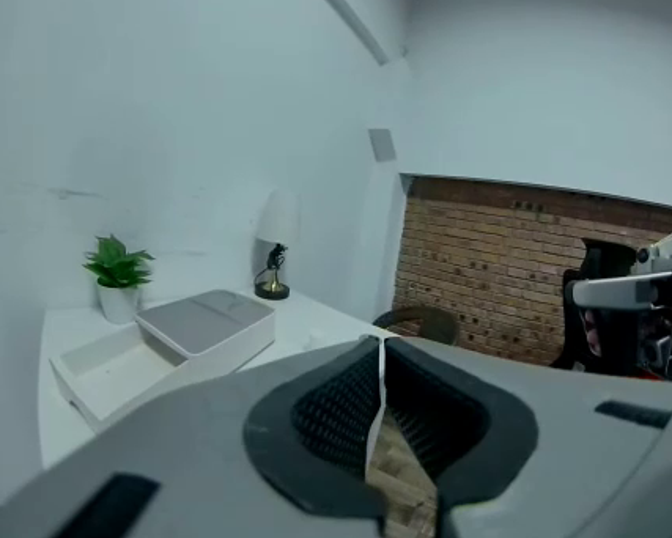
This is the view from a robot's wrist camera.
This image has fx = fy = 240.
Prompt: How far is it from the point at (299,40) over to the point at (367,239)? Give it in millimetres. Tell me briefly.
Response: I'd say 1162 millimeters.

Prompt: Work out how far the point at (505,254) is from the point at (326,320). Give it in millimetres. Tell me briefly.
Response: Roughly 1159 millimeters.

Prompt: The point at (353,254) and the point at (228,282): which is further from the camera? Tell me briefly.
Response: That's the point at (353,254).

Prompt: Do you think the point at (299,40) or the point at (367,239) is closer to the camera? Tell me briefly.
Response: Pretty sure it's the point at (299,40).

